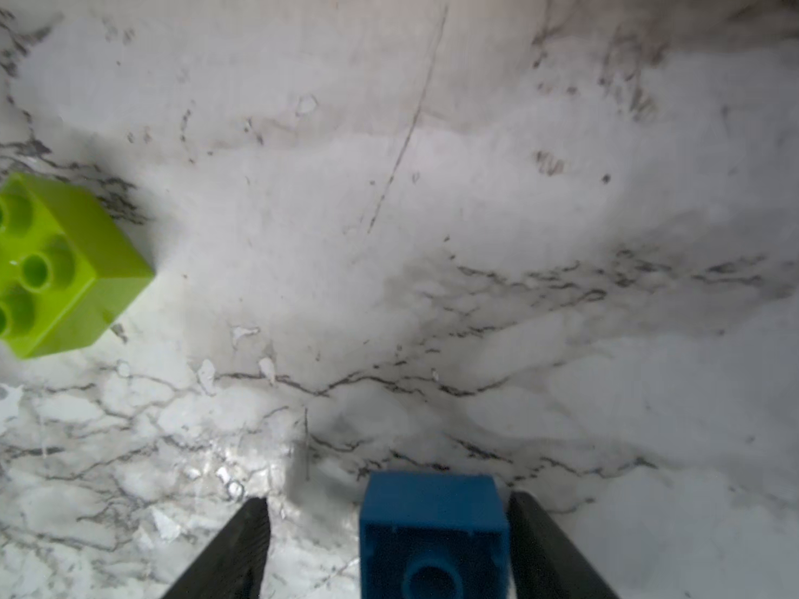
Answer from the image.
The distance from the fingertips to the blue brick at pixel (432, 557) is 16 millimeters.
